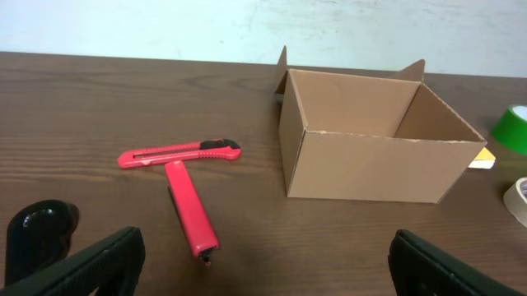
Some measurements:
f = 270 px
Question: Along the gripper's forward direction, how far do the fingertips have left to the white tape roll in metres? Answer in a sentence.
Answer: That'd be 0.193 metres.

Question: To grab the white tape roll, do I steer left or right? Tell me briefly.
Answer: Confirmed: right.

